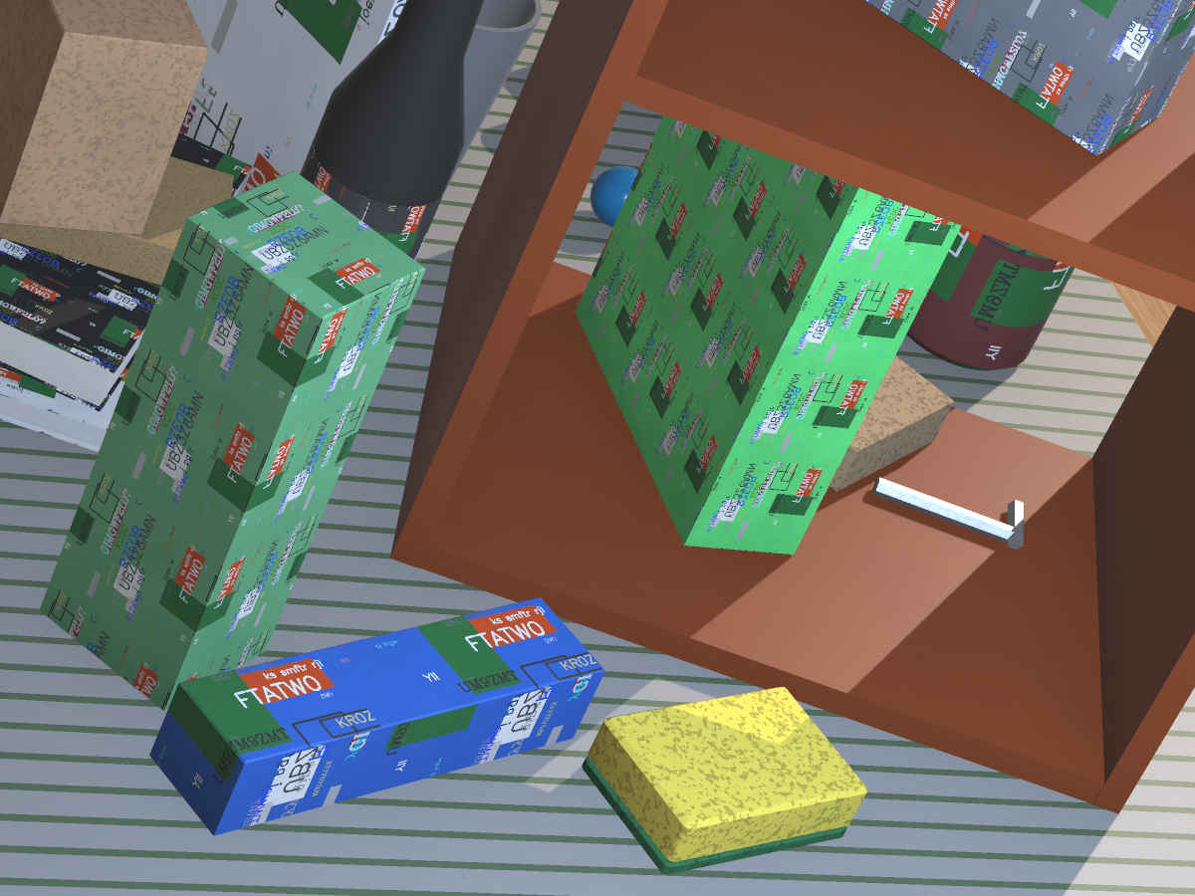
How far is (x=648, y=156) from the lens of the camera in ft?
6.020

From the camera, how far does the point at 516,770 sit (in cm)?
163.3

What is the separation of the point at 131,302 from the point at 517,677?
0.794 ft

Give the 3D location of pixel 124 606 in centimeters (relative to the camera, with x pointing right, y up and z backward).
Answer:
(-18.3, -6.2, -157.5)

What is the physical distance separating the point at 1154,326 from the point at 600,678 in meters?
2.116

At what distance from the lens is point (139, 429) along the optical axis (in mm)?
1541

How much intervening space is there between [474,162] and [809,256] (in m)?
0.330

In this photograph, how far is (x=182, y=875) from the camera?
151.4cm

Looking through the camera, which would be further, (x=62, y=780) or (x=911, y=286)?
(x=911, y=286)

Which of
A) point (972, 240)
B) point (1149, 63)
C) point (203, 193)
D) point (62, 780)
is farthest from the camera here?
point (972, 240)

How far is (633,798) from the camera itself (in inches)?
63.91

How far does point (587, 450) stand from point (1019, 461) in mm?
240

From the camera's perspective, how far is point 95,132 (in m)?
1.664

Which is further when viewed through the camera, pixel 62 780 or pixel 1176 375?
pixel 1176 375

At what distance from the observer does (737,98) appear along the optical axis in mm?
1587

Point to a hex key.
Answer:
[957, 513]

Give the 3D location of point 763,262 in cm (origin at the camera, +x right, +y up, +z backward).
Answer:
(7.1, 7.9, -173.2)

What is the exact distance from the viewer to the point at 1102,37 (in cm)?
163.7
